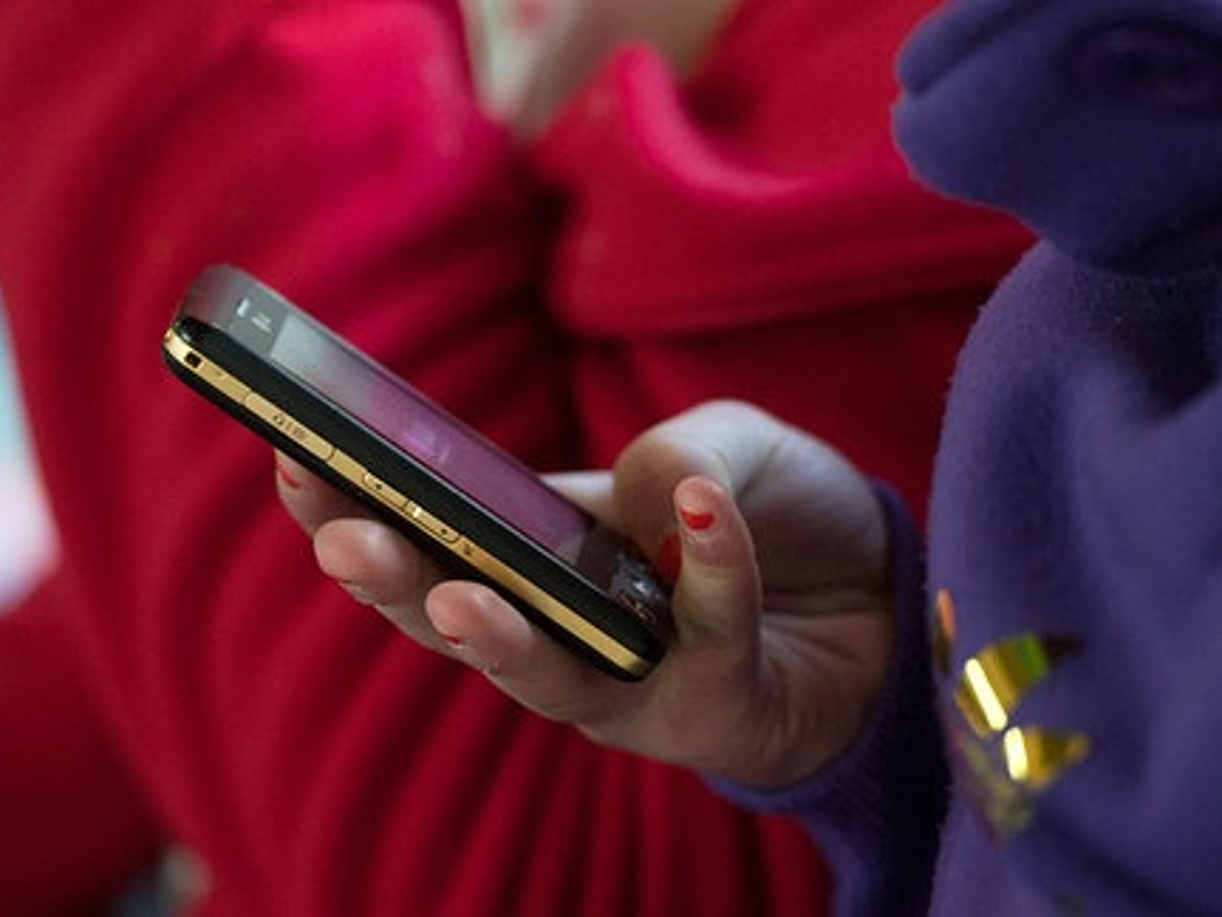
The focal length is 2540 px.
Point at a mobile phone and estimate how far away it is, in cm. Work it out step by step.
Location: (417, 471)
Opposite edges: (185, 301), (666, 641)
Span in pixels = sqrt((666 - 185)^2 + (641 - 301)^2) = 589 px
Physical span ≈ 10.6 cm
Distance = focal length * physical span / span in pixels = 2540 * 10.6 / 589 = 45.7 cm
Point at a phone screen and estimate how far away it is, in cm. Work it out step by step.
Location: (414, 425)
Opposite edges: (239, 304), (581, 541)
Span in pixels = sqrt((581 - 239)^2 + (541 - 304)^2) = 416 px
Physical span ≈ 7.7 cm
Distance = focal length * physical span / span in pixels = 2540 * 7.7 / 416 = 47.0 cm
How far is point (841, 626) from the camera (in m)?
0.53
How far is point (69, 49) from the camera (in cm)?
59.6
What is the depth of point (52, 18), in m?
0.59
